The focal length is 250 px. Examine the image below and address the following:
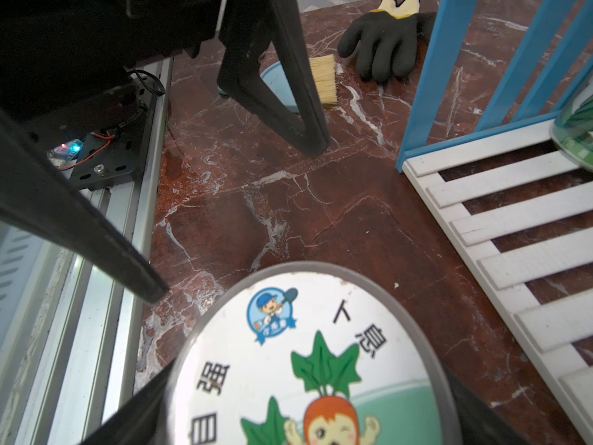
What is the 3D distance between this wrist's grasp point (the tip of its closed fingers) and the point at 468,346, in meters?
0.114

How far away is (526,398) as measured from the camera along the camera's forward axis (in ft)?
0.427

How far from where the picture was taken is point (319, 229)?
20.5cm

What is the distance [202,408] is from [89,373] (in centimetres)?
14.7

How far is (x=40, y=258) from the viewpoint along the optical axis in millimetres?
217

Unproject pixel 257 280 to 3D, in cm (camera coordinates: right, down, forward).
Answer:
(-1.4, 2.0, 9.2)

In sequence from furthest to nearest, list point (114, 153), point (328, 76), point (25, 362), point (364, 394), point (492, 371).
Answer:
point (328, 76) → point (114, 153) → point (25, 362) → point (492, 371) → point (364, 394)

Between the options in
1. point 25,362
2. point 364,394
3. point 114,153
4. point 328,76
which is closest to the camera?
point 364,394

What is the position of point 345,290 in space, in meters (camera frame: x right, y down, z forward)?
(0.017, 0.022, 0.086)

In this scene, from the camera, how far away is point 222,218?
223 millimetres

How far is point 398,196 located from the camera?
0.703 feet

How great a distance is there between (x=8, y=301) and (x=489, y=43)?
586 mm

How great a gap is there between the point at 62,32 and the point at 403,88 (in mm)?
316

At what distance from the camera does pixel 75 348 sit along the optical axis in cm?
17.3

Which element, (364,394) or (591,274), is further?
(591,274)

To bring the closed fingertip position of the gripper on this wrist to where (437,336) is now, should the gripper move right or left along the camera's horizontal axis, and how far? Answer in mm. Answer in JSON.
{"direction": "right", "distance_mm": 84}

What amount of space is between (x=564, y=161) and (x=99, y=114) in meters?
0.306

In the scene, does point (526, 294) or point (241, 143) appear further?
point (241, 143)

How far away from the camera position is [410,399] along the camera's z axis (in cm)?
6.7

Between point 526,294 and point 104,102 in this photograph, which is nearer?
point 104,102

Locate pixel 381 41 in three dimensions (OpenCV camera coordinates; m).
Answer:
(0.114, -0.223, 0.330)

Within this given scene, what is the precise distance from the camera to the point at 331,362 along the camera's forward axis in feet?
0.244

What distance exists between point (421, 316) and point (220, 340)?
133 millimetres

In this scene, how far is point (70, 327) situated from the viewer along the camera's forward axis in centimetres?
18.3

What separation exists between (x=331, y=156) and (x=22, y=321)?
275 millimetres

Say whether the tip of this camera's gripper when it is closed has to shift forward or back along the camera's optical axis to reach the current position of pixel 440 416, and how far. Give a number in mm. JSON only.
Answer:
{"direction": "back", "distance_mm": 30}

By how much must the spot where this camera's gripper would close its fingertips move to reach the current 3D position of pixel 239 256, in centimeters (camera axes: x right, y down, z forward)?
(-4.8, -2.6, 10.5)
